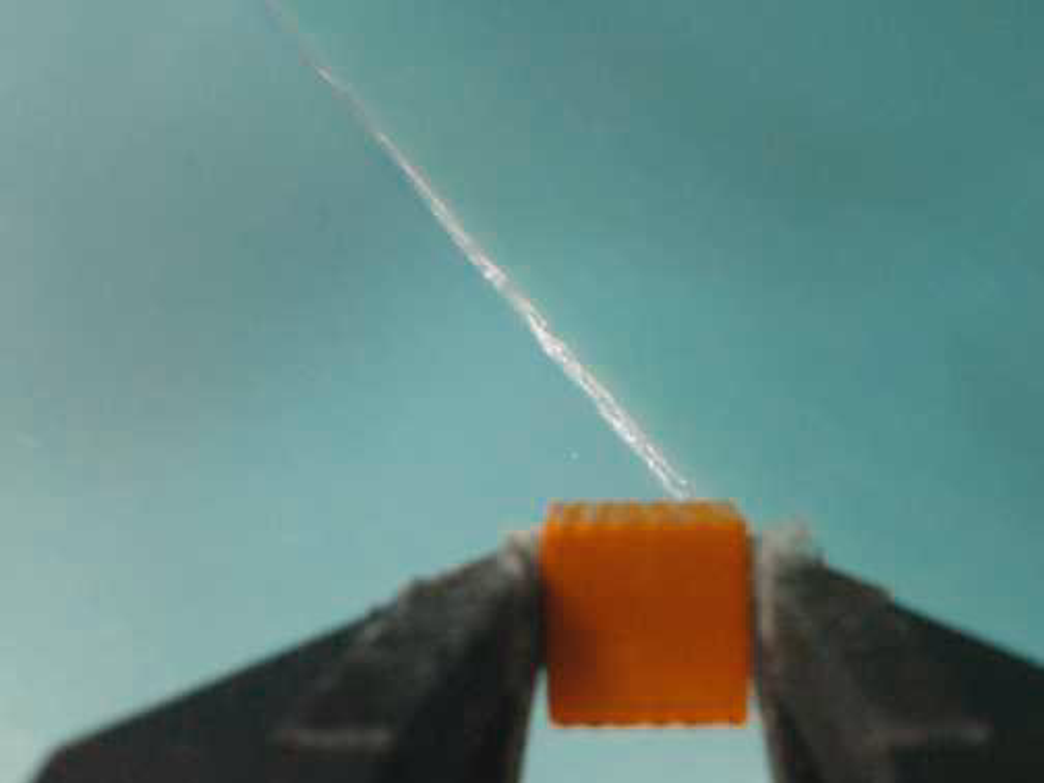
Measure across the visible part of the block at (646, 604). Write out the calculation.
Real size ≈ 2.6 cm
Edge pixels: (646, 504), (646, 728)
Size in the image = 728 - 504 = 224 px
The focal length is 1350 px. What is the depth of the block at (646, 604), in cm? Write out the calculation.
Distance = focal length × real size / size in the image = 1350 × 2.6 / 224 = 15.7 cm
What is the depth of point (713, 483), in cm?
36.2
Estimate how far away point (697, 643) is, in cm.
15.2
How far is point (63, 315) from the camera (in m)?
0.359
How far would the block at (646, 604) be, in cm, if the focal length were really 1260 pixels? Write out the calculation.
Distance = focal length × real size / size in the image = 1260 × 2.6 / 224 = 14.6 cm
